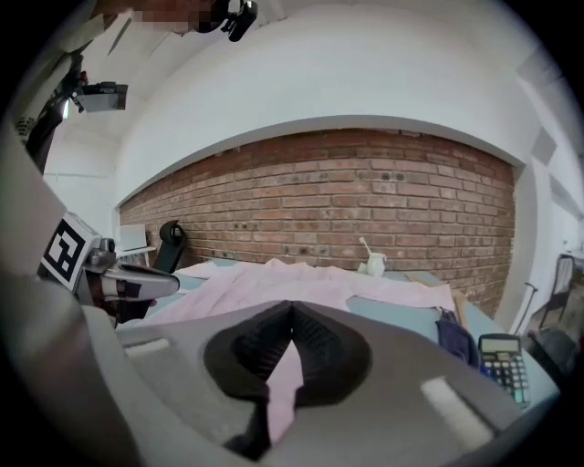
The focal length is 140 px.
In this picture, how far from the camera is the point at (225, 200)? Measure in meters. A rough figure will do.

0.78 m.

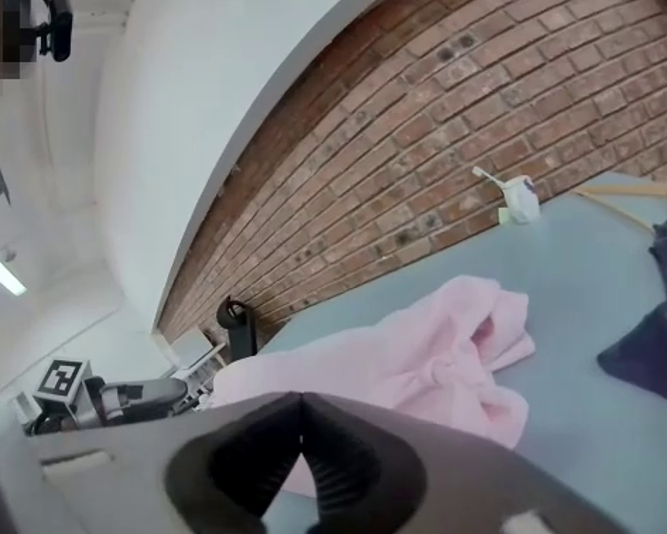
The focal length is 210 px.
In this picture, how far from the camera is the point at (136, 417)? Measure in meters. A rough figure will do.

0.14 m.

